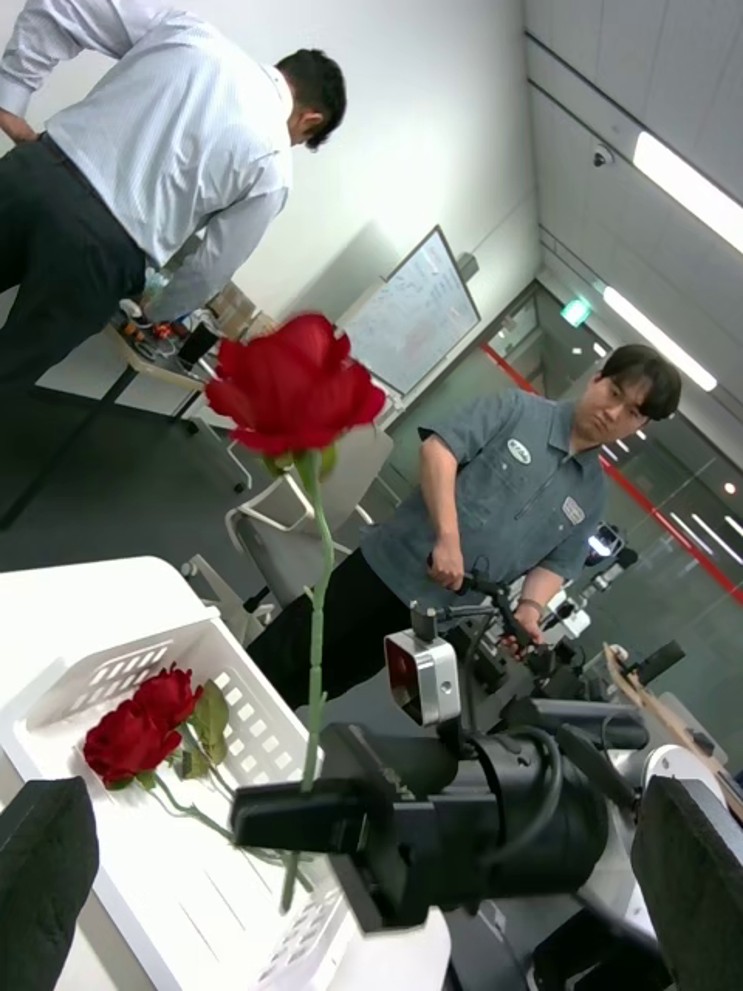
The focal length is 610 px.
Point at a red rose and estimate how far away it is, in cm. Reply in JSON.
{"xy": [124, 740], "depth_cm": 60.5}
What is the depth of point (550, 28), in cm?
314.4
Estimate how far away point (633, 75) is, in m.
2.981
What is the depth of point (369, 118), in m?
2.885
